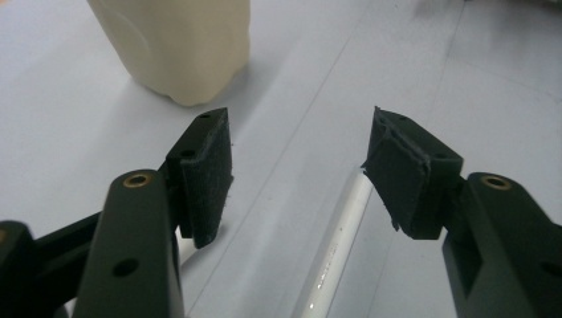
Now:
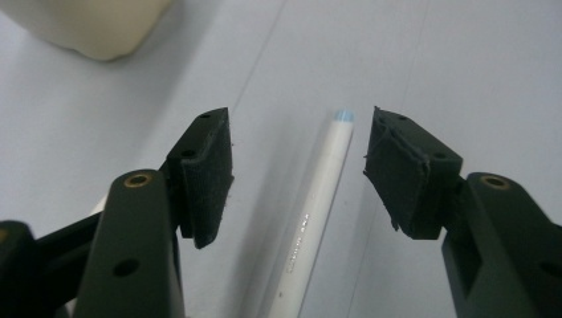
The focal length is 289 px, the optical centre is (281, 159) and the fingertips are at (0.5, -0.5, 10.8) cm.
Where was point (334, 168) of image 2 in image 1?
[358, 209]
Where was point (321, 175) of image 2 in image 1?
[348, 213]
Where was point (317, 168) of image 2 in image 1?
[345, 208]
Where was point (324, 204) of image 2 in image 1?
[349, 237]
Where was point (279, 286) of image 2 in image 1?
[308, 300]
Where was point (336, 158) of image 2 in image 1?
[360, 202]
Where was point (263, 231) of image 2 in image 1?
[296, 254]
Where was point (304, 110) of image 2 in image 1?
[336, 162]
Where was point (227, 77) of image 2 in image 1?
[277, 130]
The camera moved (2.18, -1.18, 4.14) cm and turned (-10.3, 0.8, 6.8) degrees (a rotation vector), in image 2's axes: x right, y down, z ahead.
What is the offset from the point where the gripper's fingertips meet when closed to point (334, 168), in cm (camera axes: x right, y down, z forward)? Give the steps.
In image 1: (358, 209)
Lens distortion: small
With the camera's turn undone = (358, 209) rotated by (10.3, -0.8, -6.8) degrees = (355, 148)
Shift in x = 355 − 334 = 21 px
Pixels from centre = 355 − 281 = 74 px
Depth = (focal length × move right − pixels from centre × move ahead) ÷ shift = (289 × 2.18 − 74 × 4.14) ÷ 21 = (630.02 − 306.36) ÷ 21 = 323.66 ÷ 21 = 15.4 cm
Right of the camera = (x − centre x) × depth ÷ focal length = (334 − 281) × 15.4 ÷ 289 = 2.8 cm
Down from the camera = (y − centre y) × depth ÷ focal length = (168 − 159) × 15.4 ÷ 289 = 0.5 cm
Offset = (right, down, depth) − fingertips = (2.8, 0.5, 15.4) − (0.5, -0.5, 10.8) = (2.3, 1.0, 4.6) cm
If I closed now, would that point be between the fingertips? no
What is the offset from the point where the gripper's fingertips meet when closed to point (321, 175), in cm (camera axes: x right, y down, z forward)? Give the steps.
In image 1: (348, 213)
Lens distortion: small
With the camera's turn undone = (348, 213) rotated by (10.3, -0.8, -6.8) degrees = (346, 153)
Shift in x = 346 − 321 = 25 px
Pixels from centre = 346 − 281 = 65 px
Depth = (focal length × move right − pixels from centre × move ahead) ÷ shift = (289 × 2.18 − 65 × 4.14) ÷ 25 = (630.02 − 269.1) ÷ 25 = 360.92 ÷ 25 = 14.4 cm
Right of the camera = (x − centre x) × depth ÷ focal length = (321 − 281) × 14.4 ÷ 289 = 2.0 cm
Down from the camera = (y − centre y) × depth ÷ focal length = (175 − 159) × 14.4 ÷ 289 = 0.8 cm
Offset = (right, down, depth) − fingertips = (2.0, 0.8, 14.4) − (0.5, -0.5, 10.8) = (1.5, 1.3, 3.6) cm
If I closed now, would that point be between the fingertips? no
